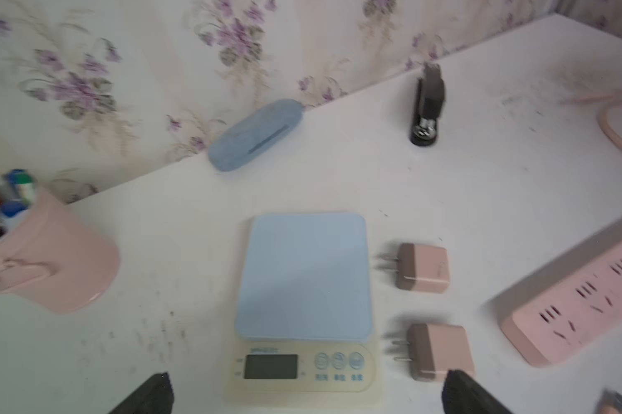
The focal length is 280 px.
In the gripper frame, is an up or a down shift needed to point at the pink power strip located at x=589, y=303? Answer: down
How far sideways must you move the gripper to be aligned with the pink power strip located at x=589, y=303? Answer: 24.0cm right
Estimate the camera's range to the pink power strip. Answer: 23.9cm
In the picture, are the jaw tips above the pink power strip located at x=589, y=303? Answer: no
